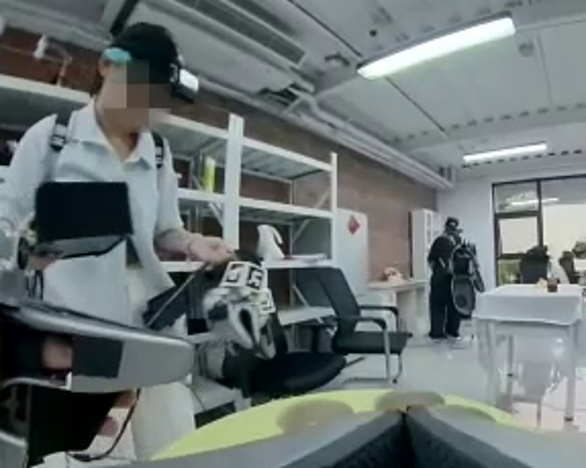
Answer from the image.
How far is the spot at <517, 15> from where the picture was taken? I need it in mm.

1612 mm.

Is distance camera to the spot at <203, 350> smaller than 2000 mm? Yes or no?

No.

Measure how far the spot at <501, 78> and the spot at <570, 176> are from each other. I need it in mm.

2808 mm.

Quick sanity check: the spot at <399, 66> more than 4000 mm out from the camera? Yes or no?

No.

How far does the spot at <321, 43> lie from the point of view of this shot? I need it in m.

2.602 m.

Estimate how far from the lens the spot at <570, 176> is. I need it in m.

3.744 m.

